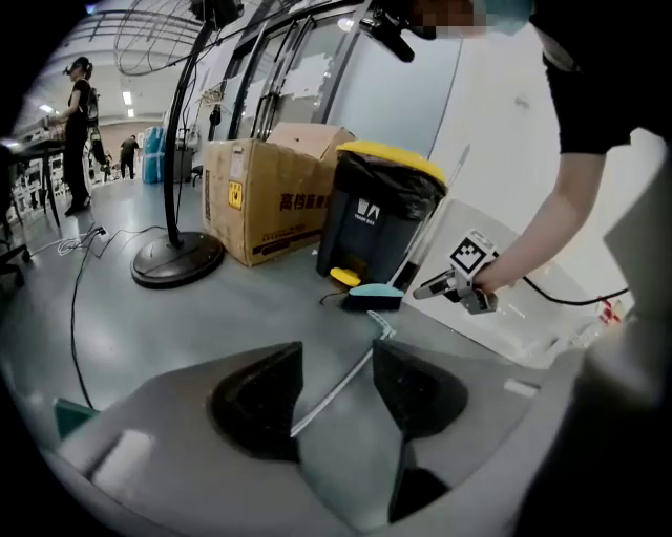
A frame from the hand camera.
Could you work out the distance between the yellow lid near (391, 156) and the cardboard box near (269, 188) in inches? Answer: 16.7
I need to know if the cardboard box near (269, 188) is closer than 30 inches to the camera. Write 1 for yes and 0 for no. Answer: 1
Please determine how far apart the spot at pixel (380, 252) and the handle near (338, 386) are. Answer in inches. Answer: 17.0
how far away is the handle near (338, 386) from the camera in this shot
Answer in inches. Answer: 13.0
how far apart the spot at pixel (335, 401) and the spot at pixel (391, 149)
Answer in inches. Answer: 27.1
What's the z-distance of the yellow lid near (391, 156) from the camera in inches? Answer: 15.0
